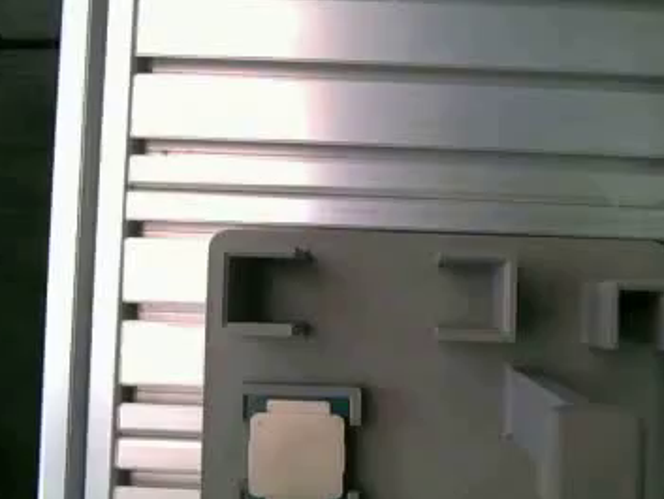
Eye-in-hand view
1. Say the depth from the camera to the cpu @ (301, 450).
Depth: 335 mm.
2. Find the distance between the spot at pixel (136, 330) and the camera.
About 370 mm.
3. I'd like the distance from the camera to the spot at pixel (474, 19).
Its depth is about 362 mm.
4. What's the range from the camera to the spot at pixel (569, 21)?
Approximately 357 mm.
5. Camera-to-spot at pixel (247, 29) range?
Roughly 373 mm.
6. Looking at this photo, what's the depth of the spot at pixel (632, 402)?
Depth: 337 mm.
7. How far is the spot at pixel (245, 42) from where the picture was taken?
I'd say 373 mm.
